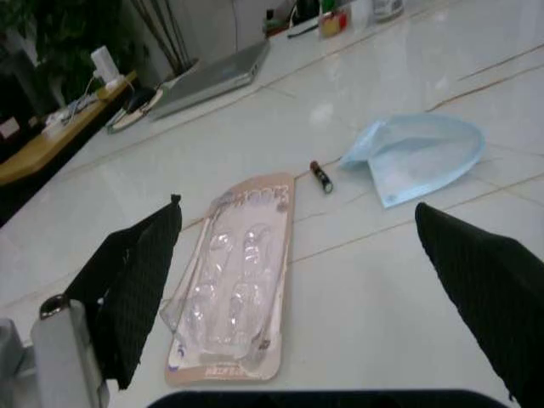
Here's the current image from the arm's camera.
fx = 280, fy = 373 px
distance from camera to the spot at (x=522, y=273) (cm)?
Roughly 7.0 cm from the viewpoint.
Could you estimate how far the spot at (x=409, y=234) is from the camera (cm)?
About 21.8 cm.
What's the camera's distance to the spot at (x=390, y=351) (cm)?
Roughly 17.2 cm from the viewpoint.
Depth to the spot at (x=414, y=277), please. Give it in cm.
Around 19.5 cm.
The spot at (x=141, y=31) vs the spot at (x=467, y=297): is the first one farther from the camera?
yes
